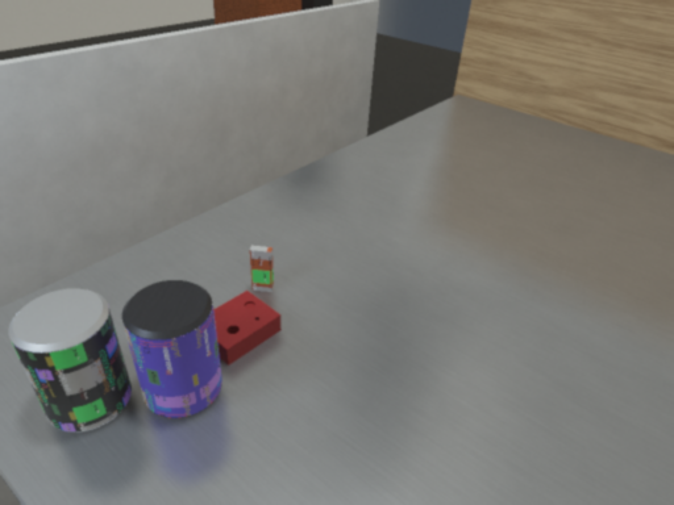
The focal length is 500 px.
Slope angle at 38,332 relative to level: 0°
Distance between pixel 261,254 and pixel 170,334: 20 centimeters
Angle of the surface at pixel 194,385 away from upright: 0°
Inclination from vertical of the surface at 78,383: 0°
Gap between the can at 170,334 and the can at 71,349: 1 centimeter
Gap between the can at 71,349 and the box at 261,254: 17 centimeters
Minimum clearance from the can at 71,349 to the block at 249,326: 8 centimeters
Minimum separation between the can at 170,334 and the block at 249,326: 1 centimeter
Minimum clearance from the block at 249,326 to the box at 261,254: 3 centimeters
